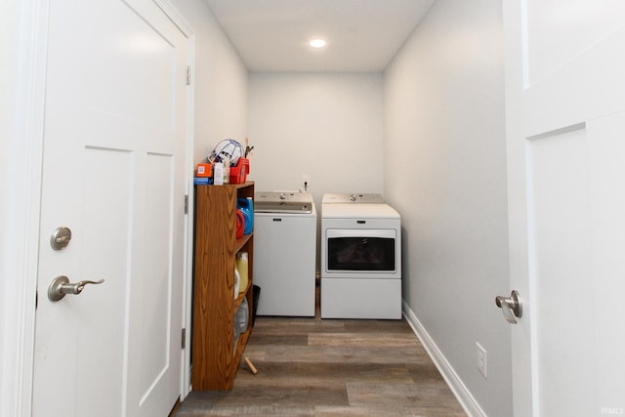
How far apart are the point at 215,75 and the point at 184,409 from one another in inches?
82.3

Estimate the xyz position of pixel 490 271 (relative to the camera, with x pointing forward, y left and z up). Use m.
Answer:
(1.43, -0.81, -0.29)

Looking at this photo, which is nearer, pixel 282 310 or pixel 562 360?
pixel 562 360

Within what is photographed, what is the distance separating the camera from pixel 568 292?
607 millimetres

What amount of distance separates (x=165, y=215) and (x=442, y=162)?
1615 millimetres

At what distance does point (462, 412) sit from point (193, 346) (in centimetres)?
145

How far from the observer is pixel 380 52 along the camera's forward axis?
116 inches

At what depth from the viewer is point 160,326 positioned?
1454 millimetres

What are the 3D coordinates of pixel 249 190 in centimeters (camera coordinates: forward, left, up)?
(255, 51, 14)

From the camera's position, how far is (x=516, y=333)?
795 mm

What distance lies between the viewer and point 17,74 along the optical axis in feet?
2.38

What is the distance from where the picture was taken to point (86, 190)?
952mm

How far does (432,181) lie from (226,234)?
1404 mm

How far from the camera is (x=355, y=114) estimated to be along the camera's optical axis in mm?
3537

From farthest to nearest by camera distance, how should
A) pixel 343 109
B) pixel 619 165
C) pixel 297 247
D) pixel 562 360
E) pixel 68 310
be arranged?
pixel 343 109 > pixel 297 247 > pixel 68 310 > pixel 562 360 > pixel 619 165

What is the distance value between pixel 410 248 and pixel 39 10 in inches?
98.5

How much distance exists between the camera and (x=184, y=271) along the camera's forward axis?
1.69 meters

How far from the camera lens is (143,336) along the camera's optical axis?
130 cm

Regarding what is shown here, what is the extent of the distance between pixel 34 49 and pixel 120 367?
1049 millimetres

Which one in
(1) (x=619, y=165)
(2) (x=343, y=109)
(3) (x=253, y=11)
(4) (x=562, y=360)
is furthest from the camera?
(2) (x=343, y=109)

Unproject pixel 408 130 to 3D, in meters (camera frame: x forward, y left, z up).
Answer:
(2.63, -0.81, 0.66)

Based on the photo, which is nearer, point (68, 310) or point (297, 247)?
point (68, 310)

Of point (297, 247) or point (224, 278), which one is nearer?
point (224, 278)
